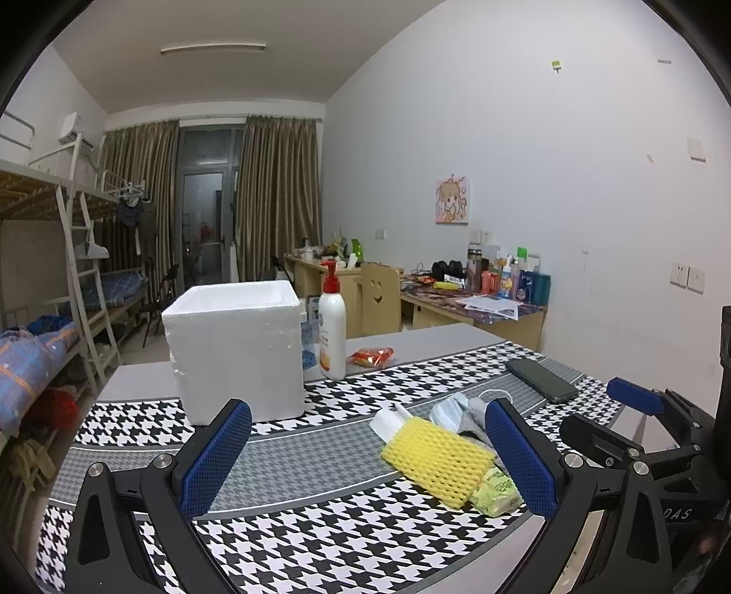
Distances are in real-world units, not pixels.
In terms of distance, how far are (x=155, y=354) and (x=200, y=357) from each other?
99.51 inches

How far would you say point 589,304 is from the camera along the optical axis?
94.5cm

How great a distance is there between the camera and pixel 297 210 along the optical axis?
3.636 meters

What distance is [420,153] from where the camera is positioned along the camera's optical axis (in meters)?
1.797

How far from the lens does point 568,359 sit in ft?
3.460

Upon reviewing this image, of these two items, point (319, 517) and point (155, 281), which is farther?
point (155, 281)

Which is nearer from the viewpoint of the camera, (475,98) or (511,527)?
(511,527)

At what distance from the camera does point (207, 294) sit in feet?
1.319

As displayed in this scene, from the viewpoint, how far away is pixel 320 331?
464 millimetres

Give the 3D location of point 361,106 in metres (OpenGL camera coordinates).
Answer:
(-0.070, 2.318, -2.451)

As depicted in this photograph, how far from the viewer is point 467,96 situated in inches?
50.96

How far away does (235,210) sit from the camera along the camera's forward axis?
10.989 ft

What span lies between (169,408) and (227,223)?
12.259ft

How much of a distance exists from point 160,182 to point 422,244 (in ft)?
11.065

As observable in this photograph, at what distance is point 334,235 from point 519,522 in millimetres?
3498

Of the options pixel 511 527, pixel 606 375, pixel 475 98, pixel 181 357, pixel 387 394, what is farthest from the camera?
pixel 475 98

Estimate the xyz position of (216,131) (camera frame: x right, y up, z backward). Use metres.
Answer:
(-2.130, 2.629, -2.888)

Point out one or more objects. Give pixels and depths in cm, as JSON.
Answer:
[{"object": "sleeve", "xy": [439, 459], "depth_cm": 25.8}]
